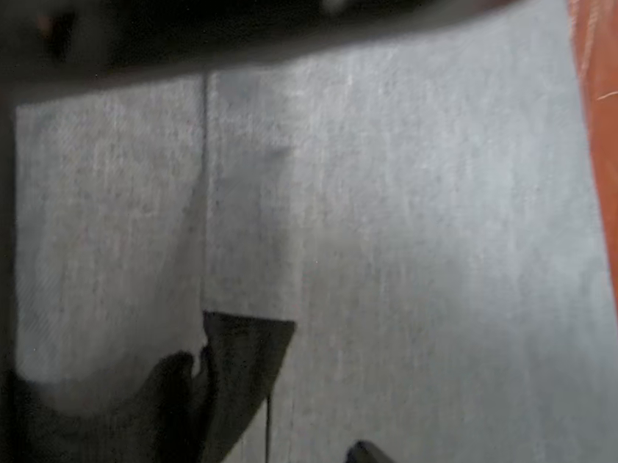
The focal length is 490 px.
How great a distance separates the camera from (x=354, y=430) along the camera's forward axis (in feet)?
0.726

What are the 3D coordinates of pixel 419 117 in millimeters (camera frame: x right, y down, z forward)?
(44, -47, 240)

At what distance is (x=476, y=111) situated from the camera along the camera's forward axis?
27.4cm

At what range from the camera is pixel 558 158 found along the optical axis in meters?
0.324

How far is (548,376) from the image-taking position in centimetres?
30.2

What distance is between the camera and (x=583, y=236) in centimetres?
33.3

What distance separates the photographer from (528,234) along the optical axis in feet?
0.981

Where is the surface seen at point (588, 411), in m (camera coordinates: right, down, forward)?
(0.133, 0.084, 0.323)

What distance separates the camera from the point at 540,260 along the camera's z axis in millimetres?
305

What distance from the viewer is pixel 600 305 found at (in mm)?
338

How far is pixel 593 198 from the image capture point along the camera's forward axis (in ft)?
1.126
